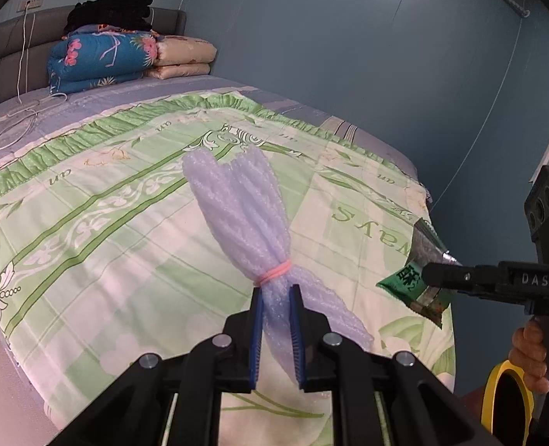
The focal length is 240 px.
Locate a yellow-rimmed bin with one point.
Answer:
(507,403)

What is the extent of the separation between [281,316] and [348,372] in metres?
0.05

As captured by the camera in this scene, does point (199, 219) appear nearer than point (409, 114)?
Yes

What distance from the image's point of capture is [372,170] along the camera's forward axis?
76.9 cm

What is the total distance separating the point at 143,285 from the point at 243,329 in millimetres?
228

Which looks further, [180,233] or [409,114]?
[409,114]

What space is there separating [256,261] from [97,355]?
21.2 centimetres

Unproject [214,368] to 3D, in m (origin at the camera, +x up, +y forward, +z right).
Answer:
(-0.045, 0.063, -0.019)

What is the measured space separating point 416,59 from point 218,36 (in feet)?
5.07

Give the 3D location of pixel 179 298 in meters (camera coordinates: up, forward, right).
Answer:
(-0.089, 0.259, -0.114)

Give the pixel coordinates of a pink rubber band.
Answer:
[272, 273]

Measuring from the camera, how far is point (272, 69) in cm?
154.2

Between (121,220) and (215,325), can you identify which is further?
(121,220)

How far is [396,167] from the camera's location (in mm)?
891

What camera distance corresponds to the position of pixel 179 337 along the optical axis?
222 mm

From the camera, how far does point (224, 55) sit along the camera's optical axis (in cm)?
160.3

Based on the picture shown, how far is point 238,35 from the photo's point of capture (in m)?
1.47

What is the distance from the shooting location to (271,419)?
0.18 meters

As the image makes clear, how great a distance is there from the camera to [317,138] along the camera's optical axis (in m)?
0.83
